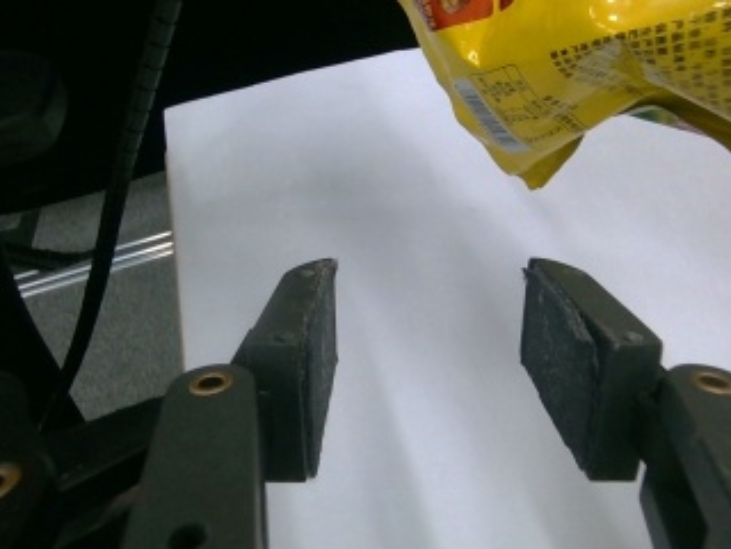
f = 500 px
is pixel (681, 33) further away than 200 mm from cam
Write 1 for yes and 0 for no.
0

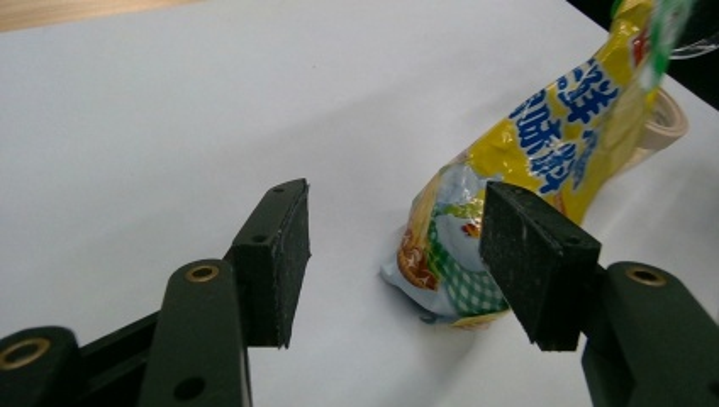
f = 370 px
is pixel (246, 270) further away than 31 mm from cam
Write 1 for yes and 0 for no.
1

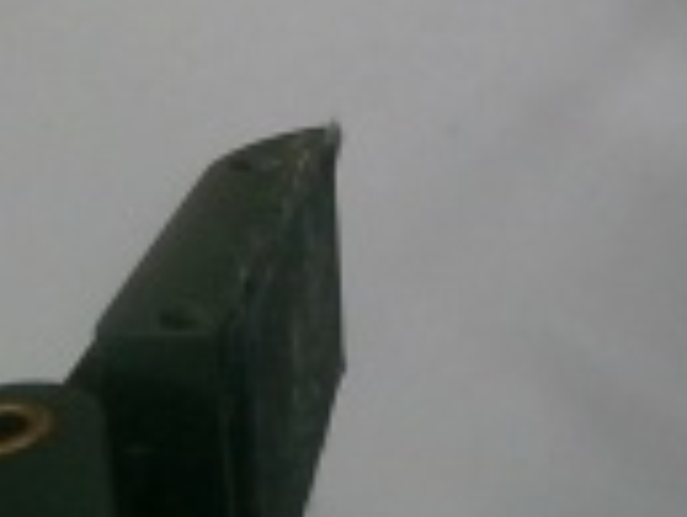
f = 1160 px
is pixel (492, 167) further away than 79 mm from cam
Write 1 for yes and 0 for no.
1

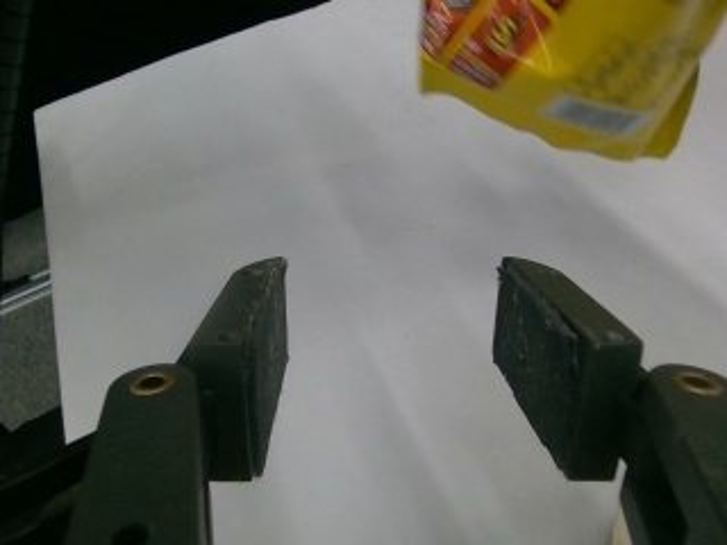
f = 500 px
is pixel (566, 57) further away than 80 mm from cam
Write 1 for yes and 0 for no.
1

